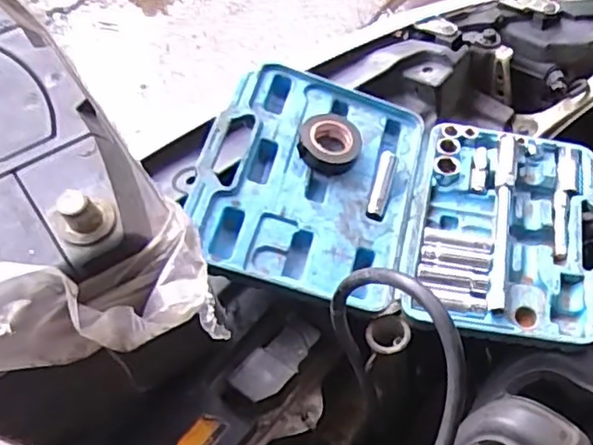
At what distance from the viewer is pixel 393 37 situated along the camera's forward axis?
0.73 m

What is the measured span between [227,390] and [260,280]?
0.10m

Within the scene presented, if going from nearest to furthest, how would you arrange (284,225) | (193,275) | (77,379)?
(193,275)
(77,379)
(284,225)

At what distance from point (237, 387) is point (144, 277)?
0.18 m

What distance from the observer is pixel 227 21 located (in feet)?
6.50

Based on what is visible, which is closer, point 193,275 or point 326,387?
point 193,275

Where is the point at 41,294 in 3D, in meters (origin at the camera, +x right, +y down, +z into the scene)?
(-0.129, 0.040, 0.355)

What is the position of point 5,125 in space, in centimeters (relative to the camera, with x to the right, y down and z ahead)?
(-16.4, -5.3, 41.2)

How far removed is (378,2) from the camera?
2038mm

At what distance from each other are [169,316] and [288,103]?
35.7 centimetres

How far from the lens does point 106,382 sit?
1.680 feet

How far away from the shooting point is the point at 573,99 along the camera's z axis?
2.283 ft

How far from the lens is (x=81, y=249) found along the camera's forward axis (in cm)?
37.2

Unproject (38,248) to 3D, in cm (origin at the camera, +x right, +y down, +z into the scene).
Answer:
(-13.6, 1.7, 37.3)

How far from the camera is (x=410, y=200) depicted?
0.59 metres

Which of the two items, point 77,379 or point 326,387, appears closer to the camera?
point 77,379

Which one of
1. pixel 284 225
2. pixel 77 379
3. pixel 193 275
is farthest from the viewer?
pixel 284 225

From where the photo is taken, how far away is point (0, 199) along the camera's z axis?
38.9 centimetres

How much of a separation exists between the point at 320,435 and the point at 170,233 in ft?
0.96

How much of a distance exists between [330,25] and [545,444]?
5.486ft

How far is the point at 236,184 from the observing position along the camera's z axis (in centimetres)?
58.2
